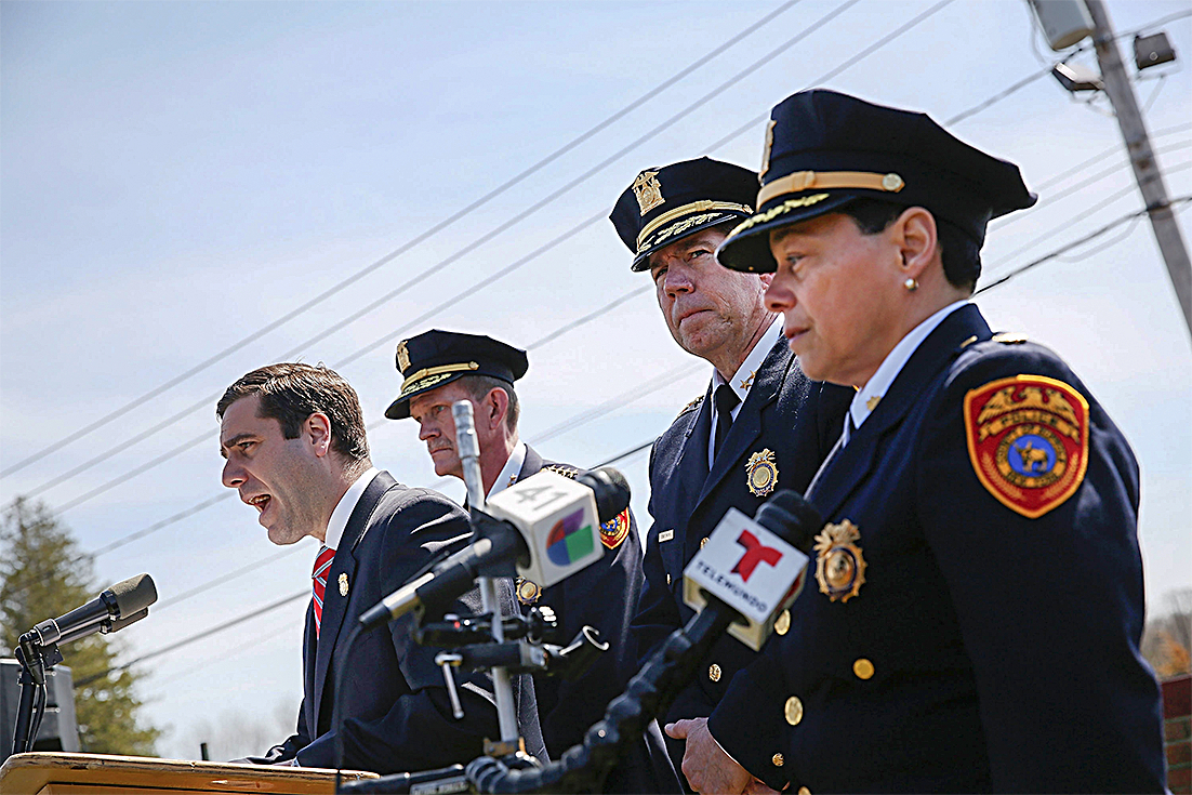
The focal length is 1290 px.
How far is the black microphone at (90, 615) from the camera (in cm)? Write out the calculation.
Edge pixels: (20, 640), (151, 576)
Real size across the line of sight ≈ 42.4 cm
Size in the image = √((151 - 20)² + (640 - 576)²) = 146 px
Distance = focal length × real size / size in the image = 1290 × 42.4 / 146 = 374.6 cm
